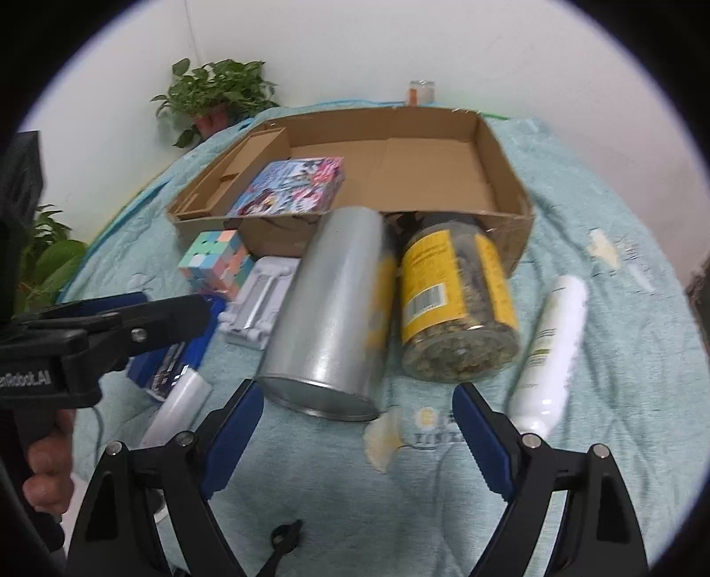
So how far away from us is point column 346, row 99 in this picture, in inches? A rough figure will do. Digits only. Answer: 31
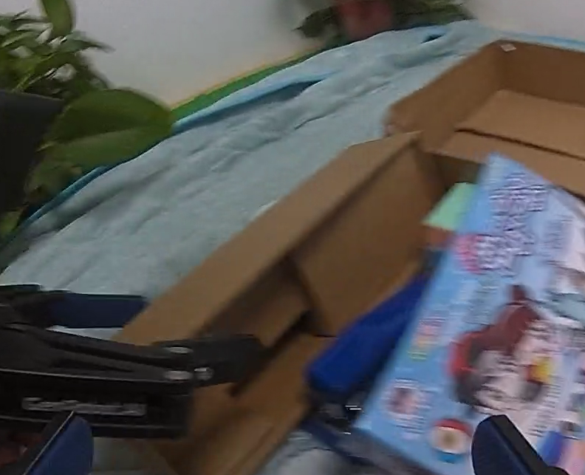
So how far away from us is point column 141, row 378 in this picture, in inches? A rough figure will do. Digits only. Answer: 6
